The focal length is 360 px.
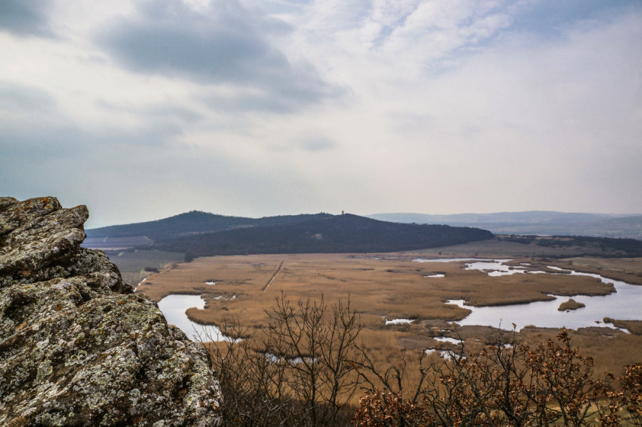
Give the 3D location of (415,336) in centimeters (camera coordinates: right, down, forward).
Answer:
(832, 1085, 3153)

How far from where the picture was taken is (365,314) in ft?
130

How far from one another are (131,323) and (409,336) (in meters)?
30.6

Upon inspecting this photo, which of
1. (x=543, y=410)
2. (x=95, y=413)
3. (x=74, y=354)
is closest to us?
(x=95, y=413)

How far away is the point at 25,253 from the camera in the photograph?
18.1ft

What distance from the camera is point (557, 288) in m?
56.3

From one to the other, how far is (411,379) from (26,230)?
2014 centimetres

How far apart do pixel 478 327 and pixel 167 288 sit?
4689 cm

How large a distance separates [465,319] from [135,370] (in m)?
40.7

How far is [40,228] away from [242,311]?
35.8m

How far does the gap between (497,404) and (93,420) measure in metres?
6.02

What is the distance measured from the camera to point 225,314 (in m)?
39.3

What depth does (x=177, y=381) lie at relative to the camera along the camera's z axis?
3.61 metres

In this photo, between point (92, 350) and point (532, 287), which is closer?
point (92, 350)

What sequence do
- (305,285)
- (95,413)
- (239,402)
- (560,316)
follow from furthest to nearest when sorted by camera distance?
(305,285)
(560,316)
(239,402)
(95,413)

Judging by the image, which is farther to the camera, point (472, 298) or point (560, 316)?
point (472, 298)

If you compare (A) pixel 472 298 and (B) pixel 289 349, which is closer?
(B) pixel 289 349

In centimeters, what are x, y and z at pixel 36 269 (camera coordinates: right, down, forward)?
(-428, 84, 537)

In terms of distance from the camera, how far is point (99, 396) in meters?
3.27

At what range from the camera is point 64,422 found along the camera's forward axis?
3088 millimetres

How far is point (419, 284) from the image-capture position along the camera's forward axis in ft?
208

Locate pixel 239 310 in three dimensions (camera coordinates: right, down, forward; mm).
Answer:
(-9380, 11108, 40844)

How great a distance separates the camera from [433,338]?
103ft
